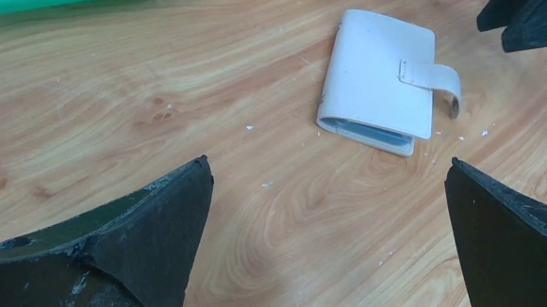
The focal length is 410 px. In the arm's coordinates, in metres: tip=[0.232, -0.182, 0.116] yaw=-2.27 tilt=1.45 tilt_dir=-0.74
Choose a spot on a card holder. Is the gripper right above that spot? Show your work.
Card holder: at (385, 77)
Where the gripper would land: (272, 241)
Offset right in the image ≈ 0.066 m
Offset up in the image ≈ 0.114 m
Image right, in the arm's axes = (cos(yaw), sin(yaw)) = (cos(-2.27), sin(-2.27)) = (-0.644, -0.765)
Image up, in the arm's axes = (-sin(yaw), cos(yaw)) = (0.765, -0.644)
Move = offset right × image right + offset up × image up = 0.066 × (-0.644, -0.765) + 0.114 × (0.765, -0.644) = (0.045, -0.124) m
Target = tip + move = (0.232, -0.182) + (0.045, -0.124) = (0.277, -0.306) m
Distance to move = √(0.045² + (-0.124)²) = 0.132 m
Lined up (within 0.02 m)? 0.132 ≥ 0.02, so no
